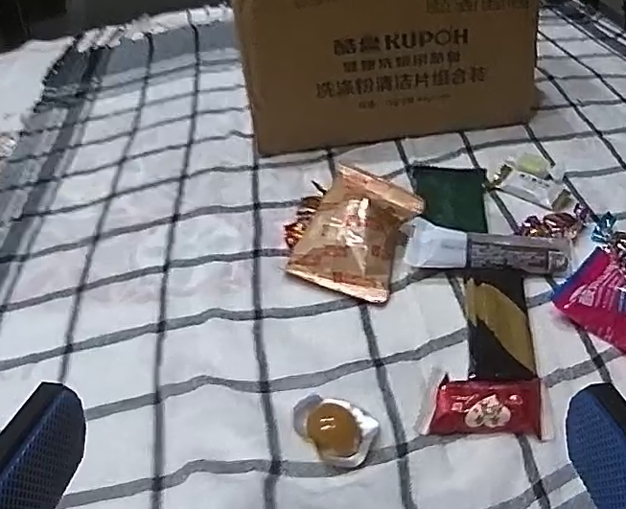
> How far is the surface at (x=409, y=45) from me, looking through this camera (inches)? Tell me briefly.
Depth: 16.1 inches.
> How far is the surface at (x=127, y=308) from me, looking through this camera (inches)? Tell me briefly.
Depth: 14.0 inches.
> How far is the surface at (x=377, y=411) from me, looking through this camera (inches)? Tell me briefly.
Depth: 11.1 inches.
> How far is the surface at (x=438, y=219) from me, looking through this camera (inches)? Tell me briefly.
Depth: 14.6 inches.
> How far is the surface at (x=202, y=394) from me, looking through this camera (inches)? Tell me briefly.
Depth: 11.8 inches.
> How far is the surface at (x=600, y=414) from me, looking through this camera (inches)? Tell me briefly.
Depth: 3.7 inches.
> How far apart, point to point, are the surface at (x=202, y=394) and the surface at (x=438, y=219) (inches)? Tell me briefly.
Estimated: 7.2 inches.
